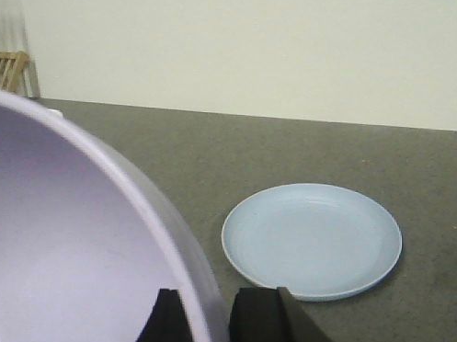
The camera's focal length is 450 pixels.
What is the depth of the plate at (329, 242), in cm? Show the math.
Real size ≈ 21.8 cm
Edges: (222, 242), (401, 242)
Size in pixels = 401 − 222 = 179 px
Distance = focal length × real size ÷ size in pixels = 450 × 21.8 ÷ 179 = 54.8 cm
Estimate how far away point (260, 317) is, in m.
0.104
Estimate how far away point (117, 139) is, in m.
0.924
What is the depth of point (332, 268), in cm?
55.1
